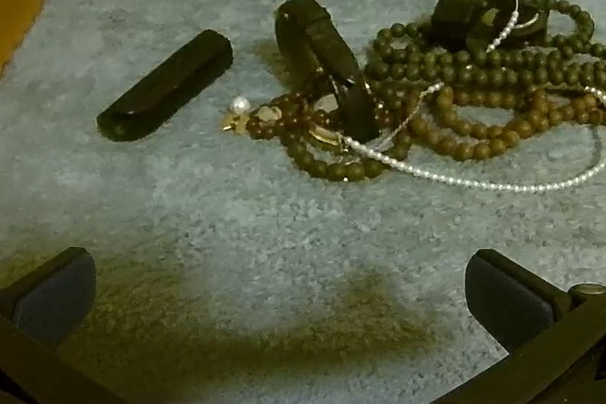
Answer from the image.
If air were blown at the black oblong case located at x=163, y=85 from the outside inward toward the photo's middle, which way would the black oblong case located at x=163, y=85 be pushed, left or right?
right

Cropping away the half of the image without the black watch located at x=474, y=16, which half would be kept, right or left?
right

For the slowest grab of the black watch located at x=474, y=16, should the gripper parked at the left or right edge of the picture be used?
left

